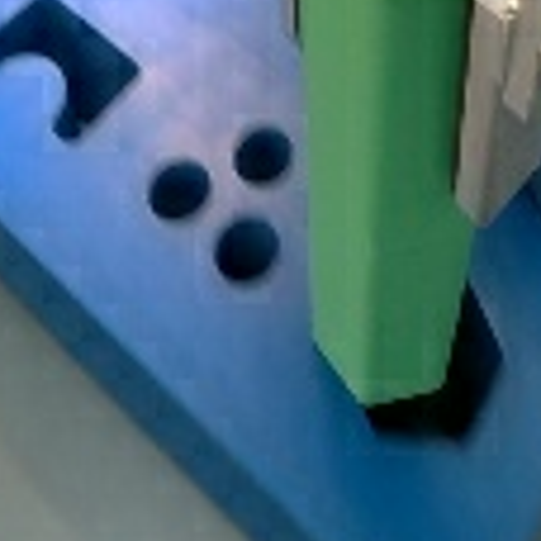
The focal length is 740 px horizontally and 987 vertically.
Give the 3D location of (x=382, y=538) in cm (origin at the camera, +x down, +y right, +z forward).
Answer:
(4.8, 2.7, 17.7)

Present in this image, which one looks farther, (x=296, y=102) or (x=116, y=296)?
(x=296, y=102)

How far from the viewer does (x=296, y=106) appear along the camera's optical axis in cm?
23.6

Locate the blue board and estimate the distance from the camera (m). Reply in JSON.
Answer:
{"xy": [130, 296], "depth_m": 0.210}

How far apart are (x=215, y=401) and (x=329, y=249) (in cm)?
4.8

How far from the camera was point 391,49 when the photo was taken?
11.8 centimetres

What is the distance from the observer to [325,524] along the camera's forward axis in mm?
180

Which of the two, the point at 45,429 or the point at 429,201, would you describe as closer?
the point at 429,201

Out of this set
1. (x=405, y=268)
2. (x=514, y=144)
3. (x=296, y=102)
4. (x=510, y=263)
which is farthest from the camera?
(x=296, y=102)

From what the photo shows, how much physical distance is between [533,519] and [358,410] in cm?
4.8

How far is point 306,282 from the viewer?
8.20 inches

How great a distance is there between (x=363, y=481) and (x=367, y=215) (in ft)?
0.20

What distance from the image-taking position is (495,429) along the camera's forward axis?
186 millimetres

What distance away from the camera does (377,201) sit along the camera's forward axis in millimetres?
142

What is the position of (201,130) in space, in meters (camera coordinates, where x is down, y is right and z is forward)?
(-0.033, -0.021, 0.234)

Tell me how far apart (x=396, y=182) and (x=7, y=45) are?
17.6 cm

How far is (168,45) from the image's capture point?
0.825 feet

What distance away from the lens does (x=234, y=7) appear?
258 mm
